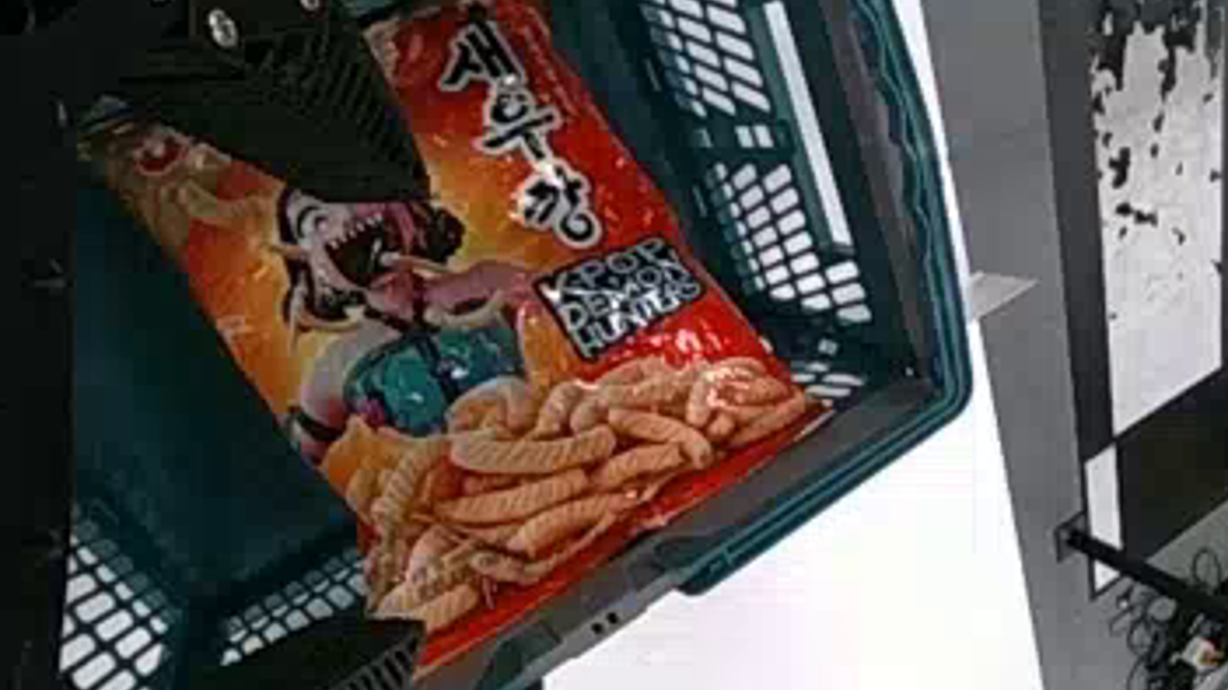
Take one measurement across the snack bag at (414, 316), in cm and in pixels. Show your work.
True span ≈ 14.8 cm
Endpoints: (273, 405), (640, 175)
Span in pixels = sqrt((640 - 273)^2 + (405 - 175)^2) = 433 px
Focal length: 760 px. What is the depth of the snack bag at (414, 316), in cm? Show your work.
Distance from the camera = focal length * true span / span in pixels = 760 * 14.8 / 433 = 26.0 cm
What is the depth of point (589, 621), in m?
0.235
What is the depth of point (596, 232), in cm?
26.5
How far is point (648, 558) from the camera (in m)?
0.250
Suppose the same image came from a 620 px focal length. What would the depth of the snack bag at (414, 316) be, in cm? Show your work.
Distance from the camera = focal length * true span / span in pixels = 620 * 14.8 / 433 = 21.2 cm
